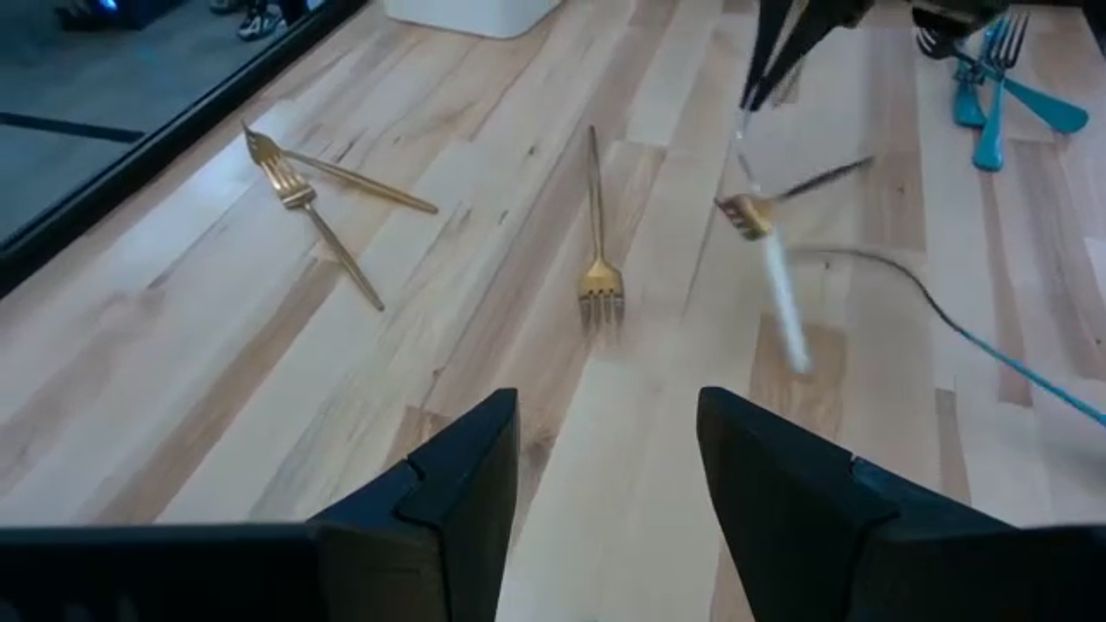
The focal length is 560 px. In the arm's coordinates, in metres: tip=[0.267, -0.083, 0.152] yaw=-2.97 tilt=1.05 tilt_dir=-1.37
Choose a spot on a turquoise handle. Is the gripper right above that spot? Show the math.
Turquoise handle: at (989, 149)
Where the gripper would land: (605, 613)
Gap right in the image ≈ 0.293 m
Gap up in the image ≈ 0.292 m
Image right, in the arm's axes = (cos(yaw), sin(yaw)) = (cos(-2.97), sin(-2.97)) = (-0.985, -0.171)
Image up, in the arm's axes = (-sin(yaw), cos(yaw)) = (0.171, -0.985)
Move = gap right × image right + gap up × image up = 0.293 × (-0.985, -0.171) + 0.292 × (0.171, -0.985) = (-0.239, -0.338) m
New position = tip + move = (0.267, -0.083) + (-0.239, -0.338) = (0.028, -0.421) m
Length of the move = √((-0.239)² + (-0.338)²) = 0.414 m
Lined up (within 0.02 m)? 0.414 ≥ 0.02, so no
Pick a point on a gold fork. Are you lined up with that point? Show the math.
Gold fork: at (600, 296)
Where the gripper would land: (605, 613)
Gap right in the image ≈ 0.007 m
Gap up in the image ≈ 0.176 m
Image right, in the arm's axes = (cos(yaw), sin(yaw)) = (cos(-2.97), sin(-2.97)) = (-0.985, -0.171)
Image up, in the arm's axes = (-sin(yaw), cos(yaw)) = (0.171, -0.985)
Move = gap right × image right + gap up × image up = 0.007 × (-0.985, -0.171) + 0.176 × (0.171, -0.985) = (0.023, -0.175) m
New position = tip + move = (0.267, -0.083) + (0.023, -0.175) = (0.290, -0.258) m
Length of the move = √(0.023² + (-0.175)²) = 0.177 m
Lined up (within 0.02 m)? 0.177 ≥ 0.02, so no
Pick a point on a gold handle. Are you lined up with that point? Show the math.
Gold handle: at (329, 234)
Where the gripper would land: (605, 613)
Gap right in the image ≈ -0.183 m
Gap up in the image ≈ 0.247 m
Image right, in the arm's axes = (cos(yaw), sin(yaw)) = (cos(-2.97), sin(-2.97)) = (-0.985, -0.171)
Image up, in the arm's axes = (-sin(yaw), cos(yaw)) = (0.171, -0.985)
Move = gap right × image right + gap up × image up = -0.183 × (-0.985, -0.171) + 0.247 × (0.171, -0.985) = (0.222, -0.212) m
New position = tip + move = (0.267, -0.083) + (0.222, -0.212) = (0.489, -0.295) m
Length of the move = √(0.222² + (-0.212)²) = 0.307 m
Lined up (within 0.02 m)? 0.307 ≥ 0.02, so no
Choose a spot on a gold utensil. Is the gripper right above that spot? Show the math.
Gold utensil: at (294, 189)
Where the gripper would land: (605, 613)
Gap right in the image ≈ -0.227 m
Gap up in the image ≈ 0.303 m
Image right, in the arm's axes = (cos(yaw), sin(yaw)) = (cos(-2.97), sin(-2.97)) = (-0.985, -0.171)
Image up, in the arm's axes = (-sin(yaw), cos(yaw)) = (0.171, -0.985)
Move = gap right × image right + gap up × image up = -0.227 × (-0.985, -0.171) + 0.303 × (0.171, -0.985) = (0.275, -0.260) m
New position = tip + move = (0.267, -0.083) + (0.275, -0.260) = (0.542, -0.343) m
Length of the move = √(0.275² + (-0.260)²) = 0.378 m
Lined up (within 0.02 m)? 0.378 ≥ 0.02, so no
